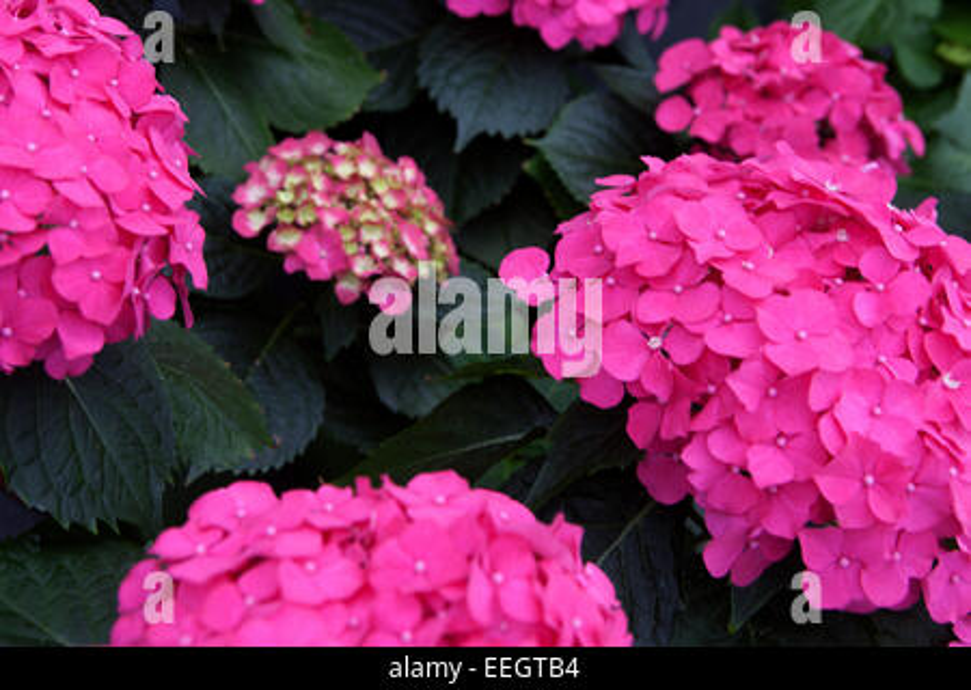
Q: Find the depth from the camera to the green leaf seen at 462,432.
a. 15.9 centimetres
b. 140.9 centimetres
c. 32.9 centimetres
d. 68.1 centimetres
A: d
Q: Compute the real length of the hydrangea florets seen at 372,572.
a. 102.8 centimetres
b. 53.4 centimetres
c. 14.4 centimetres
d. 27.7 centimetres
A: c
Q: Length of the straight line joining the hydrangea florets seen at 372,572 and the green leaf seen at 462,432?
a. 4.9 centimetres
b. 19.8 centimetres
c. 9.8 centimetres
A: b
